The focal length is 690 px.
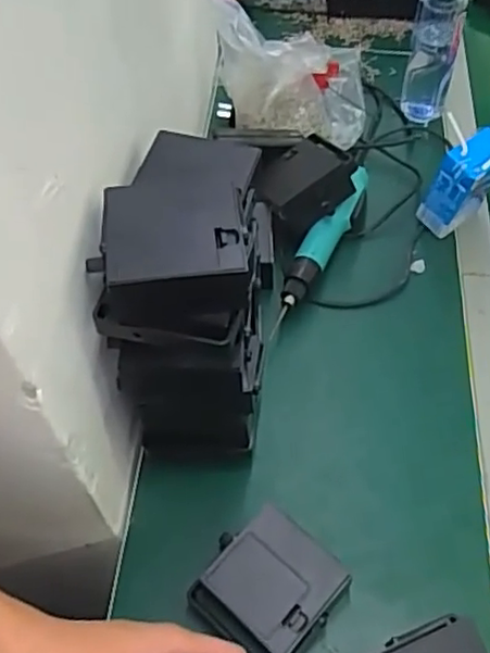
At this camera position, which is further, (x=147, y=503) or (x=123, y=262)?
(x=147, y=503)

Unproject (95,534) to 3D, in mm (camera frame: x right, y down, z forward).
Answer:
(-122, 172, 590)

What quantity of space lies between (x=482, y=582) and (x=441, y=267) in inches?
13.28

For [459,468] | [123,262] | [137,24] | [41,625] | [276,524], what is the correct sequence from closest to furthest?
[41,625] < [123,262] < [276,524] < [459,468] < [137,24]

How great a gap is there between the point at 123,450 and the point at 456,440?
0.290 meters

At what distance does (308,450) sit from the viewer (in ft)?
2.016

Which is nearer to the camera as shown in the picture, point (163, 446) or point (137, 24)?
point (163, 446)

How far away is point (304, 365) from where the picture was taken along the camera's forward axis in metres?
0.669

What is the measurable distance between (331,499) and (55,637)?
0.927 feet

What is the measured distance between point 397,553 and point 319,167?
0.399 meters

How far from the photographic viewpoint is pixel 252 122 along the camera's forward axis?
82.5 centimetres

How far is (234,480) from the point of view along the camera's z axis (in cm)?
60.5

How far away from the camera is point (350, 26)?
101.5cm

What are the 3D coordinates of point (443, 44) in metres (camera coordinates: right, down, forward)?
(0.237, -0.335, 0.796)

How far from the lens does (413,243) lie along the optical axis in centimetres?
75.6

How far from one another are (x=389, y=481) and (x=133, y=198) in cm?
32.3

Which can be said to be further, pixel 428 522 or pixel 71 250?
pixel 428 522

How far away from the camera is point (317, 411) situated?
2.092 feet

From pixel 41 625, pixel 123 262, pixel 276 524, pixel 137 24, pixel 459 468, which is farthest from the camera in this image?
pixel 137 24

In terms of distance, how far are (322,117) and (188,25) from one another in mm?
206

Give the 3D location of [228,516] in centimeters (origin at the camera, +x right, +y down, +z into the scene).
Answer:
(-1.2, 16.2, 59.5)

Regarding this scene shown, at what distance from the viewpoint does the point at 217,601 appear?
0.508 metres

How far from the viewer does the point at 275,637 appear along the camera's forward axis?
49.0 centimetres
